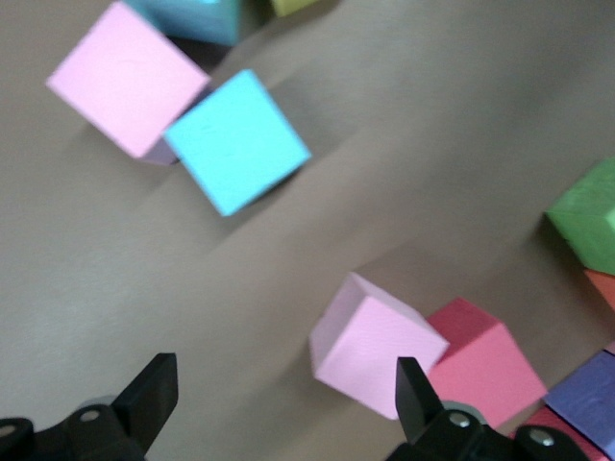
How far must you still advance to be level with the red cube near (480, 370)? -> About 65 millimetres
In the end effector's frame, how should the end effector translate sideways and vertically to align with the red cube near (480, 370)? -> Right: 117 millimetres; down: 28 millimetres
